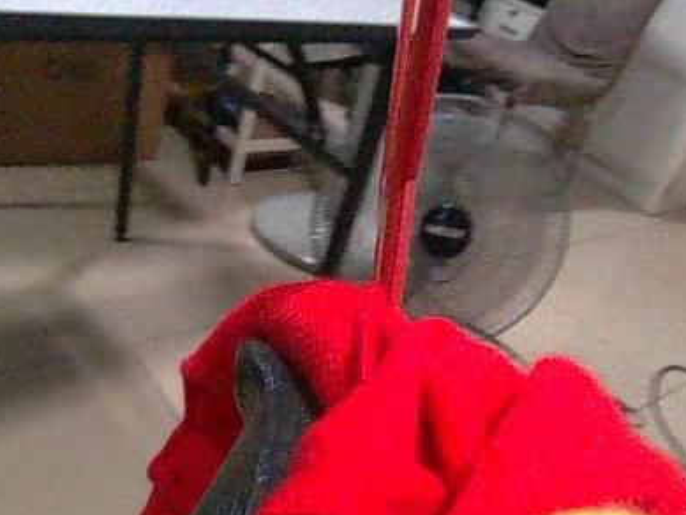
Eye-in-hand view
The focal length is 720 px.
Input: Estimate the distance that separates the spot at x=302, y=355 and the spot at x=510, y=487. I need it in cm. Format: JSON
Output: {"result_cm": 3.0}
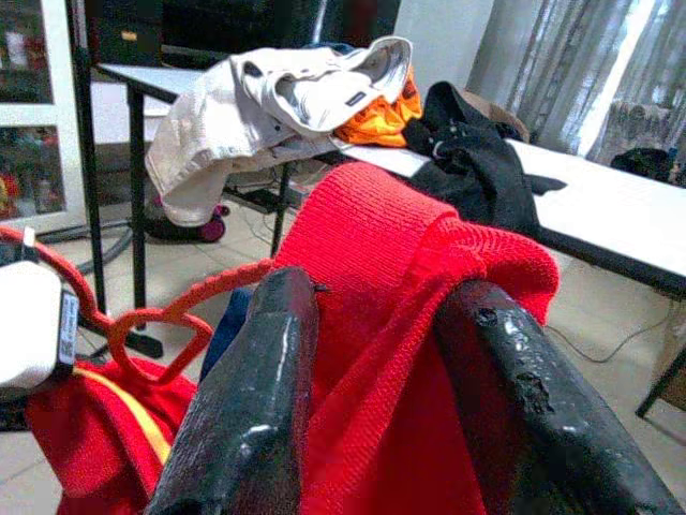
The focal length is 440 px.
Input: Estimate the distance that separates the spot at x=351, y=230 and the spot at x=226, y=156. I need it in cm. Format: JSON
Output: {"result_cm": 63.8}
